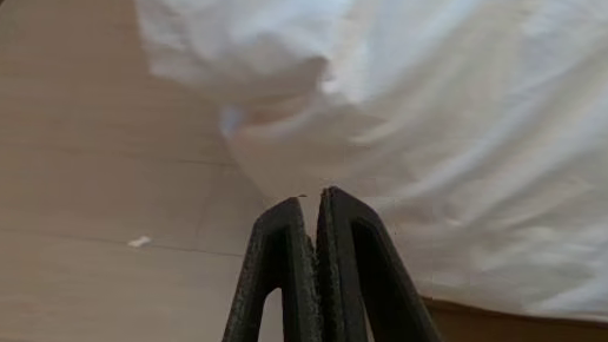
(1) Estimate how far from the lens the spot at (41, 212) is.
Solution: roughly 118.6 centimeters
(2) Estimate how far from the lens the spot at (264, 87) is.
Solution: roughly 72.7 centimeters
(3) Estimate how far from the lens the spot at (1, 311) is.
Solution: roughly 103.4 centimeters
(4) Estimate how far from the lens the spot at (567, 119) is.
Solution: roughly 68.8 centimeters
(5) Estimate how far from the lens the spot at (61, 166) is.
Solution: roughly 126.8 centimeters
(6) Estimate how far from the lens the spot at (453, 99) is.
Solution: roughly 68.9 centimeters
